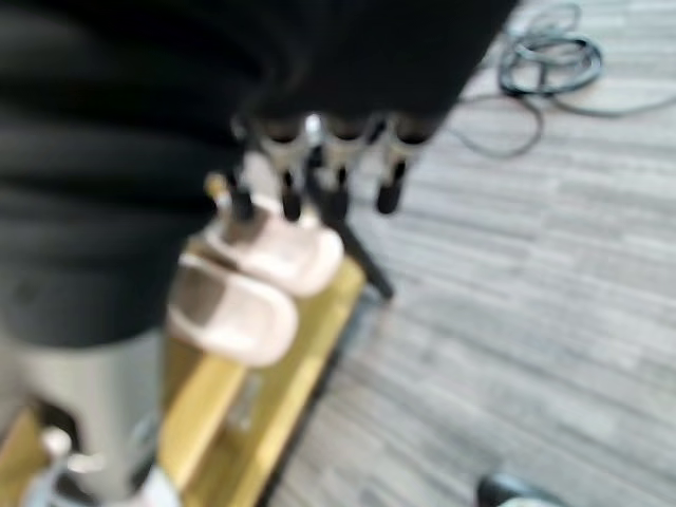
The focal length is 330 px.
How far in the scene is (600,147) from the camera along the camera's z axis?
0.638m

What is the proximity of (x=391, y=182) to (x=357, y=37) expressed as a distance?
73mm

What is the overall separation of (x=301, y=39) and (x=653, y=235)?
72.7 cm

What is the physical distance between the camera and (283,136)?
116 mm

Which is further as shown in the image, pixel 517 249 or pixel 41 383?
pixel 517 249

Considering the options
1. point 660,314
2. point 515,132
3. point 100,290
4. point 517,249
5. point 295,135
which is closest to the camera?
point 100,290

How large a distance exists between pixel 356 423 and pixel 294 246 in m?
0.380

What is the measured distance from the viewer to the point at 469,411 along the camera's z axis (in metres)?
0.547

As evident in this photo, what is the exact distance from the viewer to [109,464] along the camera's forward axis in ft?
0.371

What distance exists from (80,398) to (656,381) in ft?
2.204

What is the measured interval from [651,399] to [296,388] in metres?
0.511

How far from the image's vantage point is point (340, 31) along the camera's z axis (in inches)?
2.51

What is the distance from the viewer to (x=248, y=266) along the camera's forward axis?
1.348 ft

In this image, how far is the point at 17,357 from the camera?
77 mm

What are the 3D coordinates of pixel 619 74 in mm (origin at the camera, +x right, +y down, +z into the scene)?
(618, -406, 683)

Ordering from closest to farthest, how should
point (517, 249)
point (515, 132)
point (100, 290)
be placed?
point (100, 290) < point (517, 249) < point (515, 132)

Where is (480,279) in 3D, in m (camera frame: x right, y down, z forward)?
(0.297, 0.018, 0.626)

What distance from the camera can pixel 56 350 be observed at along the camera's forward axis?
78mm

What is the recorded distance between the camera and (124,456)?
4.50 inches

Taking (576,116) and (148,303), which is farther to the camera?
(576,116)

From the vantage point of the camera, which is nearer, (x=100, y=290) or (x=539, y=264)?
(x=100, y=290)

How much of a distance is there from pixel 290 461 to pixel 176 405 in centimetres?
33.6

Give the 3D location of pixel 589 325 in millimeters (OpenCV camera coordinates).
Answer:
(424, 89, 528)
